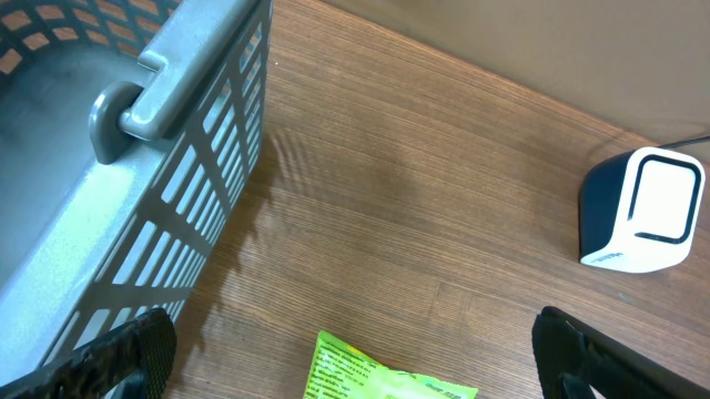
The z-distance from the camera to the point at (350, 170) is 39.8 cm.
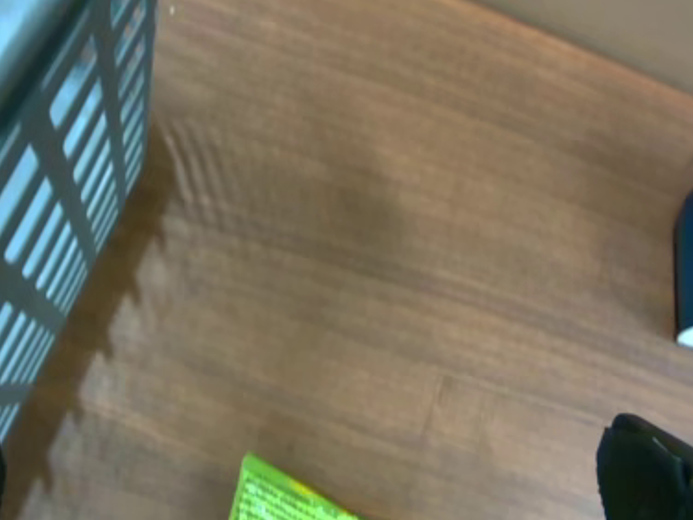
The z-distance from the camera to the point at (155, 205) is 37.3 cm.
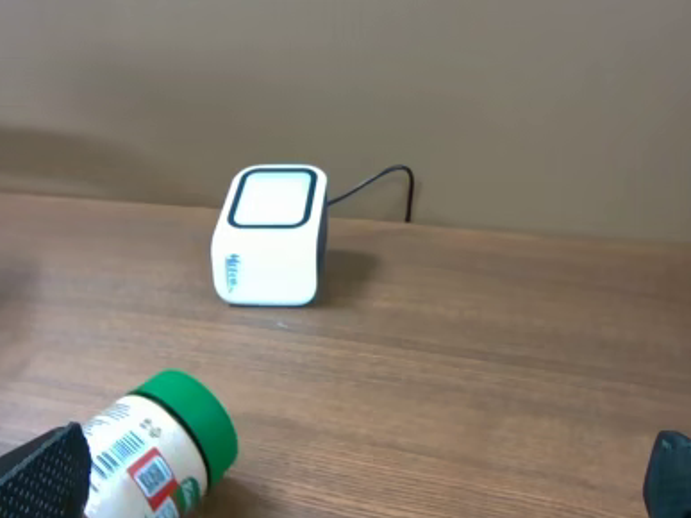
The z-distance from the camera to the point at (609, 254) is 56.0 cm.
